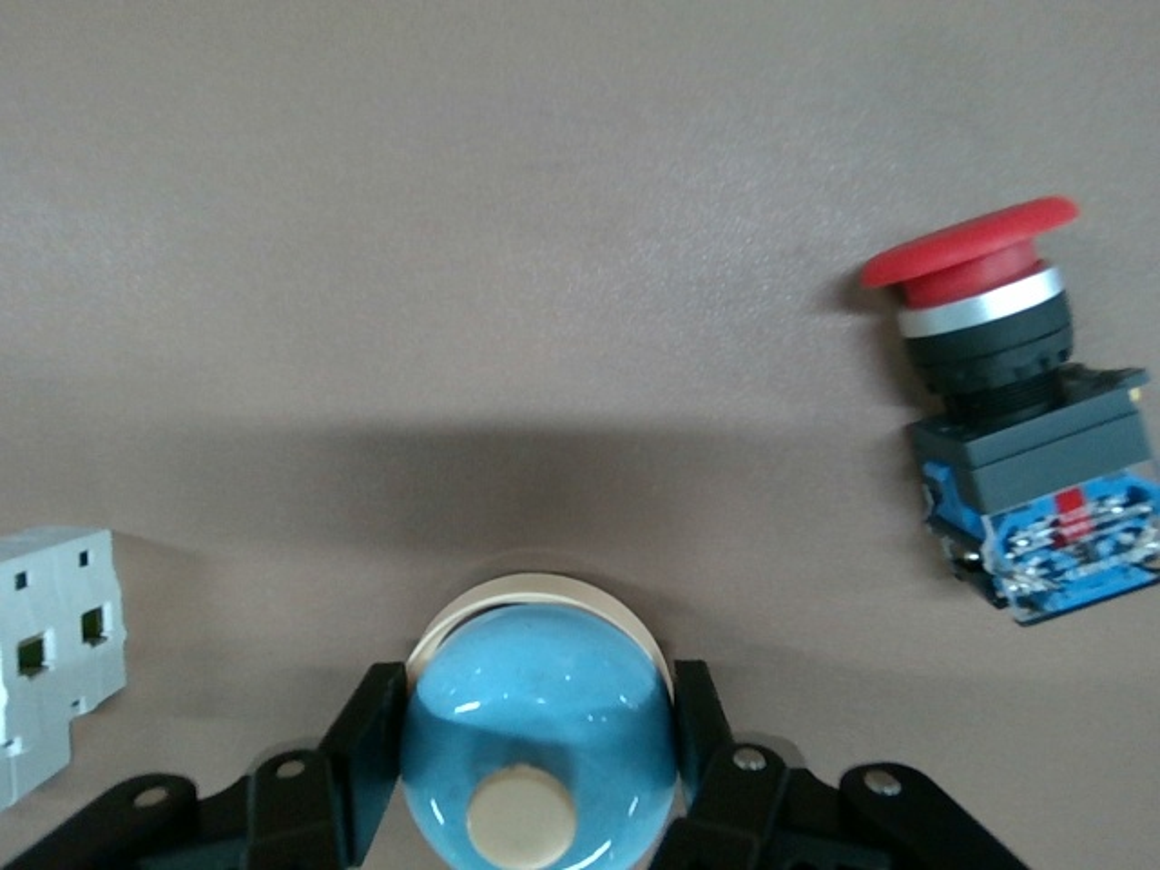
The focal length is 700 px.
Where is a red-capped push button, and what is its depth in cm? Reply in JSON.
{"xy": [981, 254], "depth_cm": 12.6}
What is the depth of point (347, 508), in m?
0.17
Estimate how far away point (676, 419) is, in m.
0.16
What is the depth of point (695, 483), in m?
0.16
